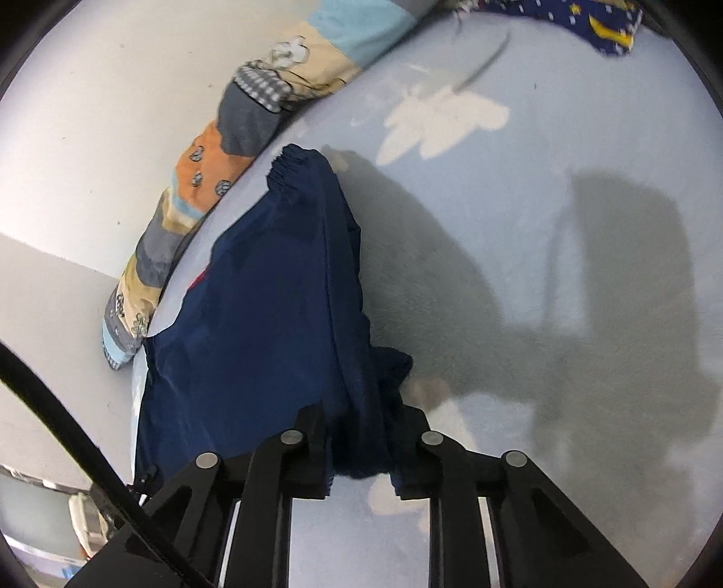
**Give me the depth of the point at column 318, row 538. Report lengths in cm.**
16.8 cm

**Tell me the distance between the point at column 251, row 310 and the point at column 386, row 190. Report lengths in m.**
0.169 m

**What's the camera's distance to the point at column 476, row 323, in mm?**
150 mm

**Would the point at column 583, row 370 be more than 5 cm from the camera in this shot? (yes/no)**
Yes

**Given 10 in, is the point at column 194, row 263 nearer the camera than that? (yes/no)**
No

